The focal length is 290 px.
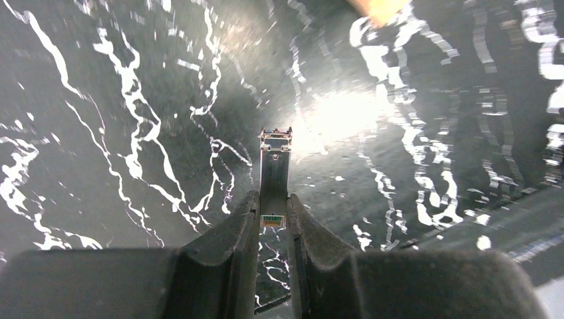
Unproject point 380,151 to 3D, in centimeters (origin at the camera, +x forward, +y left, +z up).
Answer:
(25.7, -9.3, 0.9)

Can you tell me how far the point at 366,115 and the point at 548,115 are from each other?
17.3 cm

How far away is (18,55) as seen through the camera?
8.30 inches

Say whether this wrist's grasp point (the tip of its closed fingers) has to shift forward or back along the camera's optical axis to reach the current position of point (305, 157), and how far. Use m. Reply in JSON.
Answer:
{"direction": "forward", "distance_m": 0.103}

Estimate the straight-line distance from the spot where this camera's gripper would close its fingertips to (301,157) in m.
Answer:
0.11

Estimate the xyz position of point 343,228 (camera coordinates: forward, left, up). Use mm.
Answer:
(277, -64, -64)

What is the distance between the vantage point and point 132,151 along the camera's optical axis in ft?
0.78

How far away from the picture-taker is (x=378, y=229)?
281 millimetres

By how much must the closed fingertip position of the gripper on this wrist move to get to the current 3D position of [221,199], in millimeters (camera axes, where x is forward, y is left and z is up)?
(108, 47, -15)

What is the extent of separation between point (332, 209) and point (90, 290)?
25.2cm

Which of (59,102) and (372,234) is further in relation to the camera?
(372,234)

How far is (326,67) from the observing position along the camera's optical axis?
0.23 m

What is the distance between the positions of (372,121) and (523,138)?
0.493ft

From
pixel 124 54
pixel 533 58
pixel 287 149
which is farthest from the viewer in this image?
pixel 533 58

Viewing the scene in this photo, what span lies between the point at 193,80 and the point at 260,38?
2.43 inches

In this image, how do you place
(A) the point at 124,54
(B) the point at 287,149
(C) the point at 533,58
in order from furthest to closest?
(C) the point at 533,58 > (A) the point at 124,54 > (B) the point at 287,149

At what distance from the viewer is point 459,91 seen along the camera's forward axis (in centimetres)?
24.7

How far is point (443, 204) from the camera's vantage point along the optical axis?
0.28 metres

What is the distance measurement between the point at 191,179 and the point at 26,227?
0.15 meters

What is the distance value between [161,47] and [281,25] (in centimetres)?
9.2

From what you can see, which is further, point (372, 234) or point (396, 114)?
point (372, 234)

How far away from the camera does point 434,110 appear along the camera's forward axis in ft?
0.82

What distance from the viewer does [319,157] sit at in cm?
25.4

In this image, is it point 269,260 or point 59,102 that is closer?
point 59,102

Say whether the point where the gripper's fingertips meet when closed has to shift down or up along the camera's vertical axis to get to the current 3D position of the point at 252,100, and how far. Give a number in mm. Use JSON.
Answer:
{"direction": "up", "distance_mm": 68}

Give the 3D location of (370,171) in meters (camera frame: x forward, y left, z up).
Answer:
(0.262, -0.085, -0.009)

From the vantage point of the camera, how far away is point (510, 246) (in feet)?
0.99
